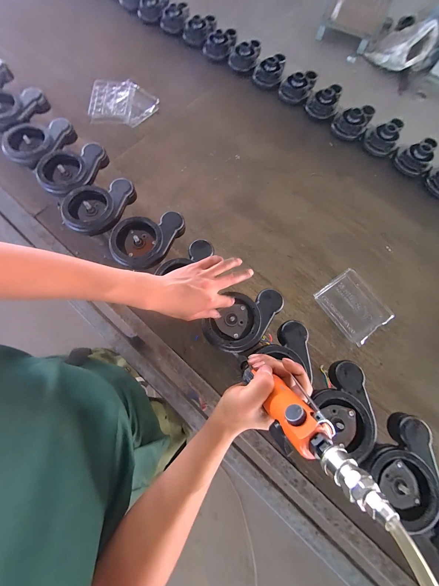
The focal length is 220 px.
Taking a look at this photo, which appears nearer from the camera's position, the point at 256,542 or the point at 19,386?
the point at 19,386

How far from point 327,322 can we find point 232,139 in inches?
28.30

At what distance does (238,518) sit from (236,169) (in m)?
1.757

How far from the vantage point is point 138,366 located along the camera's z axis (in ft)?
1.901

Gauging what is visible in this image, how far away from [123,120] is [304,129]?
0.684 metres

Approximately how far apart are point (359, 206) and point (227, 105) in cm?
63.0

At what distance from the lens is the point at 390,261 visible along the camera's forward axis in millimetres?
720

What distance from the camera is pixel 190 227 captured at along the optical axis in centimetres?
71.5

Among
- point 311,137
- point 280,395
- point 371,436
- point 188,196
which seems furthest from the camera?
point 311,137

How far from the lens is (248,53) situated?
0.902 m

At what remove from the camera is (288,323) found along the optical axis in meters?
0.444

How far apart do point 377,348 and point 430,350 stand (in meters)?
0.169

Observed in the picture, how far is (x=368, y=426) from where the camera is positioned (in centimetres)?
38.8

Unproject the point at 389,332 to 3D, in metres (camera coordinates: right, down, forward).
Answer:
(0.482, 0.113, 0.636)

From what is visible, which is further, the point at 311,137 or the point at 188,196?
the point at 311,137

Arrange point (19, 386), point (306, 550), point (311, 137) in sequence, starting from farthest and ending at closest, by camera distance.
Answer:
1. point (306, 550)
2. point (311, 137)
3. point (19, 386)

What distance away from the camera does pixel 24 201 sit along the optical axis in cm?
71.7

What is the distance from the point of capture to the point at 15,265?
0.273m

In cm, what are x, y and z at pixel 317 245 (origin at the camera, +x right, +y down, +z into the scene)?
(31.7, -15.3, 72.4)

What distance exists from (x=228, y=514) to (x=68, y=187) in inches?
69.02

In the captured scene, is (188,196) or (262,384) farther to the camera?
(188,196)

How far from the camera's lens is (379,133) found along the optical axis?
0.793 meters

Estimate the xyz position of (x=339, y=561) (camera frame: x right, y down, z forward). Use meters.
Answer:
(0.256, 0.574, 0.480)
